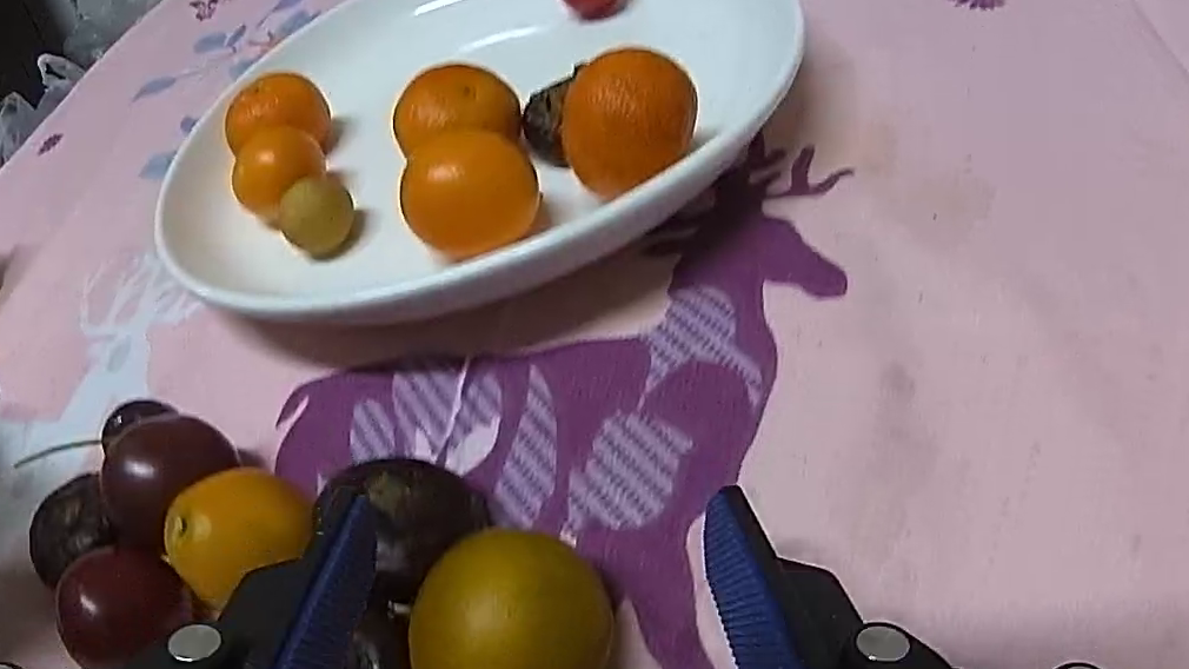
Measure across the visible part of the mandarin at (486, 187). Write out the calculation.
Physical size ≈ 3.8 cm
Edges: (402, 208), (536, 175)
Apparent size = √((536 - 402)² + (208 - 175)²) = 138 px
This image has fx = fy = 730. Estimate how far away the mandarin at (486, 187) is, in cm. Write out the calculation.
Depth = focal length · physical size / apparent size = 730 · 3.8 / 138 = 20.1 cm
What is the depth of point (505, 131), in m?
0.227
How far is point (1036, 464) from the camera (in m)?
0.129
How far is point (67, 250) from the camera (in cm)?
33.6
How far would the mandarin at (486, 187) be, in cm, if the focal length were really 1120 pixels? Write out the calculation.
Depth = focal length · physical size / apparent size = 1120 · 3.8 / 138 = 30.8 cm
